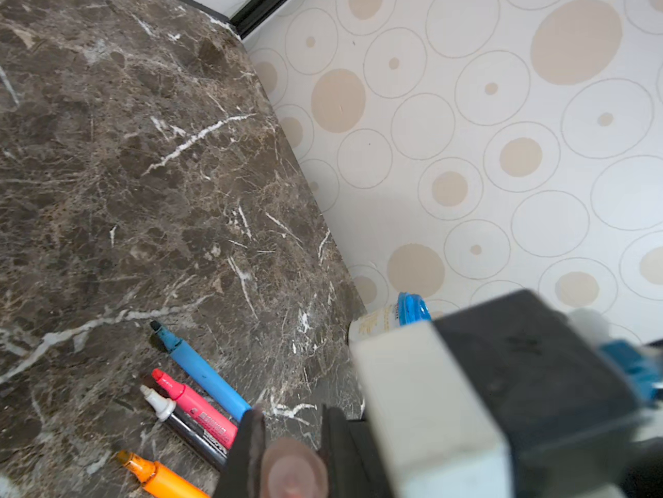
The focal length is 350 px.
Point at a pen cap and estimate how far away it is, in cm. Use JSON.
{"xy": [292, 483], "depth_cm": 6.7}
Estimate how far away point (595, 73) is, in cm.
49.5
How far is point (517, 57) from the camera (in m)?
0.526
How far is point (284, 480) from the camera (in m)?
0.068
